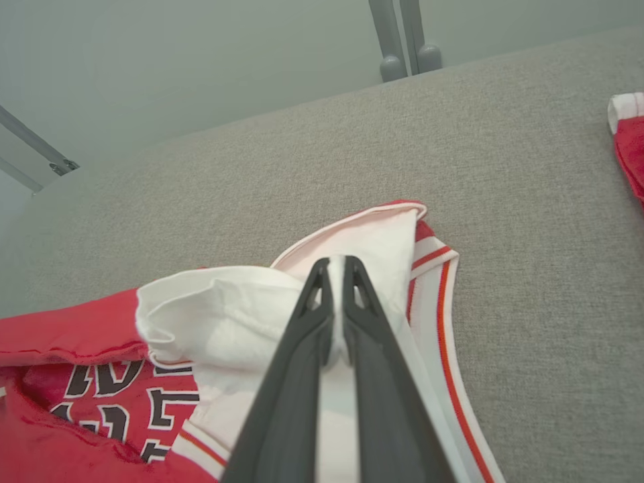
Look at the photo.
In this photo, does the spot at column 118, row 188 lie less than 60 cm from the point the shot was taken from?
yes
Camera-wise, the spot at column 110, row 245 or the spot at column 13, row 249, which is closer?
spot at column 110, row 245
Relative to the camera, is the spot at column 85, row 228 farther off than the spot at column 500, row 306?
yes
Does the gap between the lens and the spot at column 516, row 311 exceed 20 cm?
no
